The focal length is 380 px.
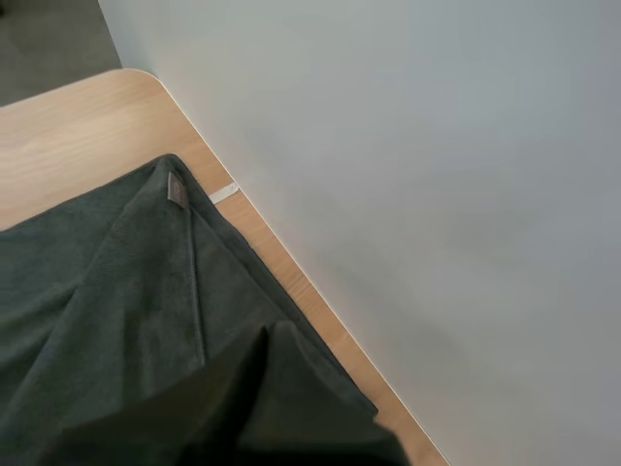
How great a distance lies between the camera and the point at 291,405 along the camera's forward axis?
68 millimetres

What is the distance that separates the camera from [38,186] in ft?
1.25

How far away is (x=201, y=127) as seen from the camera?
1.394 ft

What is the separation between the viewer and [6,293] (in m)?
0.34

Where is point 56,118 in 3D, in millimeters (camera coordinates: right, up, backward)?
(-288, 131, -415)

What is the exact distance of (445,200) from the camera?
170 mm

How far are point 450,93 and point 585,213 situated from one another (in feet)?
0.20

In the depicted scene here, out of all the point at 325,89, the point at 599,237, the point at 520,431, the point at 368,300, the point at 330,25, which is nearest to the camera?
the point at 599,237

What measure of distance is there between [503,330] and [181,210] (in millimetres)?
318

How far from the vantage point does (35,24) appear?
4.308 feet

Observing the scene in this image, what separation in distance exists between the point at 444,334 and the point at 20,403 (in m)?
0.34

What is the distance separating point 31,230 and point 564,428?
0.45 meters

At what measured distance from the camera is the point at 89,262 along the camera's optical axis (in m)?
0.36

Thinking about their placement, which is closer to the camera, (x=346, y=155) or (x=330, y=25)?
(x=330, y=25)

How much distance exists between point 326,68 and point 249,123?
133 mm

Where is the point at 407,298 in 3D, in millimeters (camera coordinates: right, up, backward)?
(61, -41, -249)

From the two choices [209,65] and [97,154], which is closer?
[209,65]

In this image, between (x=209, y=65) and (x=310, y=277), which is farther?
(x=310, y=277)

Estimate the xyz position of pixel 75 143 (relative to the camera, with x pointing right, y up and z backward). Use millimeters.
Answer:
(-263, 102, -408)

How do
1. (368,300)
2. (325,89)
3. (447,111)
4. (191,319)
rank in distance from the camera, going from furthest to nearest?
(191,319)
(368,300)
(325,89)
(447,111)

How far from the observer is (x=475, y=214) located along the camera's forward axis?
159 mm

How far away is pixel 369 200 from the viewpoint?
8.78 inches

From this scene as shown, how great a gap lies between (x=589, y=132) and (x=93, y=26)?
1.69 m
